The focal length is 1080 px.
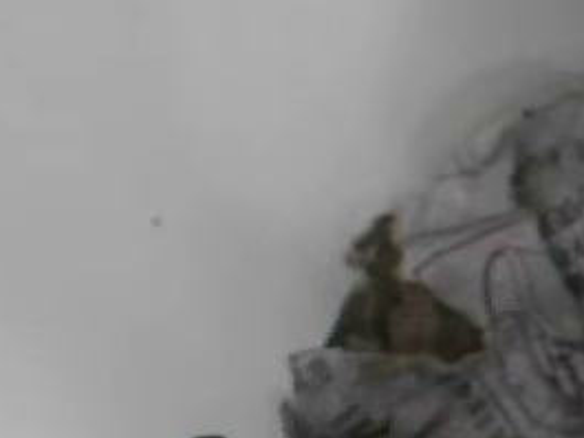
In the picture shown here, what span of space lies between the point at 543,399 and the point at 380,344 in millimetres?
18

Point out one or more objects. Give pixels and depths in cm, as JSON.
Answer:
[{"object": "crumpled paper wad", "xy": [494, 379], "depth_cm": 10.8}]

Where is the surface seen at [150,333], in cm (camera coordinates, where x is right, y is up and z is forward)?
(-1.7, -1.4, 13.7)

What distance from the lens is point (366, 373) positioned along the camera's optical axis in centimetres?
11.1

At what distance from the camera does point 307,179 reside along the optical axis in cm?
12.4

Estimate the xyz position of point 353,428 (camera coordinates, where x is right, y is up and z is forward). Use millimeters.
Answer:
(6, -22, 112)

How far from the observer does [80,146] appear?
0.424ft

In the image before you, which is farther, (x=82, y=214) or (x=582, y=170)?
(x=82, y=214)

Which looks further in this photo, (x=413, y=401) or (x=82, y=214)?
(x=82, y=214)

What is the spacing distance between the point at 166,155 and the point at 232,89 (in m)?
0.012

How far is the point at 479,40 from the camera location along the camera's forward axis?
0.372 ft

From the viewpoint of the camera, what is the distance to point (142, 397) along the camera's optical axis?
141mm

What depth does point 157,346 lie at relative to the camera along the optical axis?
0.137 meters

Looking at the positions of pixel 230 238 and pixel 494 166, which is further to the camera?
pixel 230 238

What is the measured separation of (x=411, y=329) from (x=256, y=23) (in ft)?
0.121

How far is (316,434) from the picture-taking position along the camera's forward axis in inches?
4.47

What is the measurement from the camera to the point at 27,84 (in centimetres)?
12.8
